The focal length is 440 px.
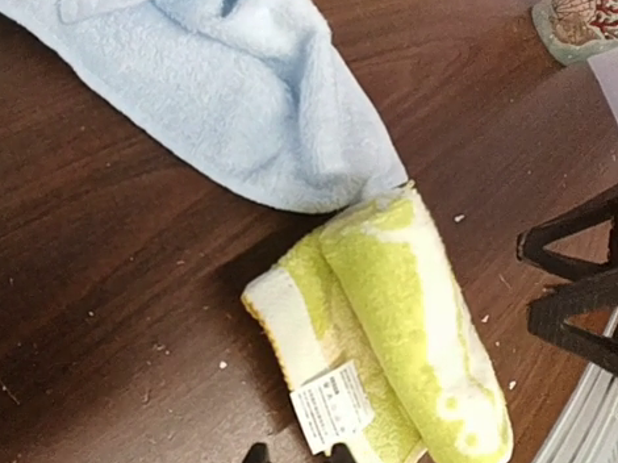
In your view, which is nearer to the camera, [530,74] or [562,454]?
[562,454]

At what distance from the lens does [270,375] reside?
18.5 centimetres

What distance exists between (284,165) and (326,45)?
0.188 feet

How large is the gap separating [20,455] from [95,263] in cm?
8.3

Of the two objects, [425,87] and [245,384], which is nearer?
[245,384]

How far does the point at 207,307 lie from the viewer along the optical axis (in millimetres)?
177

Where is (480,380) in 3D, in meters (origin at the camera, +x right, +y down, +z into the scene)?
(0.075, 0.064, 0.175)

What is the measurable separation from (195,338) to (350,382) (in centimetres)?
6.7

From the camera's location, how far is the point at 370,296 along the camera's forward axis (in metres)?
0.165

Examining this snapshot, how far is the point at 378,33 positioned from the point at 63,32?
0.185 m

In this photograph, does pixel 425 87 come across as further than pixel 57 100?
Yes

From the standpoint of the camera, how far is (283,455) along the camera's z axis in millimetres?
180

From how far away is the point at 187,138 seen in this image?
0.182 metres

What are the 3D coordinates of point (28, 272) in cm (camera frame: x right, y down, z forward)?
(-10.6, 1.6, 14.5)

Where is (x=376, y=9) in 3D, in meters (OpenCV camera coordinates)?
(0.045, -0.145, 0.264)

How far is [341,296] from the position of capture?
0.180 m

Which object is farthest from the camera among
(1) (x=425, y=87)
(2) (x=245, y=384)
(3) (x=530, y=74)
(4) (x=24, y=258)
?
(3) (x=530, y=74)

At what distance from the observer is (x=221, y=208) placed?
7.43 inches

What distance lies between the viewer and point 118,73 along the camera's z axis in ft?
0.562

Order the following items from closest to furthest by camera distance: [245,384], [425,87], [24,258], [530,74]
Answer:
[24,258] < [245,384] < [425,87] < [530,74]

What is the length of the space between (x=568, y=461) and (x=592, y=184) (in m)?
0.254

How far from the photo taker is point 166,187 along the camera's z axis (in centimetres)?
17.8

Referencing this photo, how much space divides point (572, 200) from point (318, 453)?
30.2 centimetres
